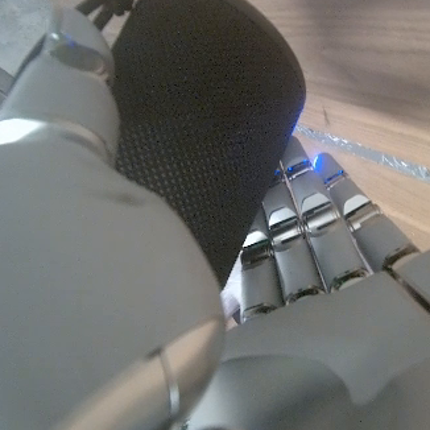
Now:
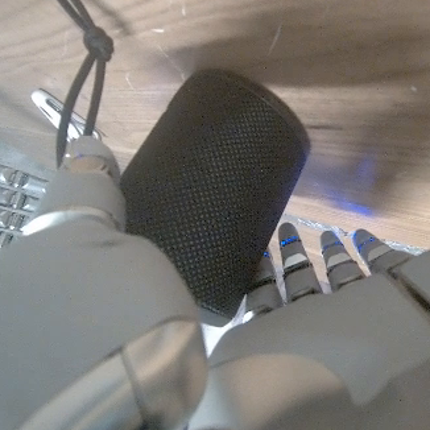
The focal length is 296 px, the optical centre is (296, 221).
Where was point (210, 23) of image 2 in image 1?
out of view
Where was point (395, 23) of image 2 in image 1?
out of view
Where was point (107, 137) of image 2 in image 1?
hidden
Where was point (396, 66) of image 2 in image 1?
out of view
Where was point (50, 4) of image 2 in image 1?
out of view
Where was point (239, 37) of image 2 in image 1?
out of view
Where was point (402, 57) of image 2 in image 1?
out of view
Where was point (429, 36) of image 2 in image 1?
out of view
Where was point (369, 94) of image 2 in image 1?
out of view
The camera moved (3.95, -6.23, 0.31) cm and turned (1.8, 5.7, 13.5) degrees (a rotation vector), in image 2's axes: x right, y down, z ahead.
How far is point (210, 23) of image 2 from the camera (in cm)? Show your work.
Same point in image 1: out of view, so can't triangulate
Depth by eye ≈ 12.2 cm
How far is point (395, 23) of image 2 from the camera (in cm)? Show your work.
Same point in image 1: out of view, so can't triangulate
Depth by eye ≈ 9.2 cm
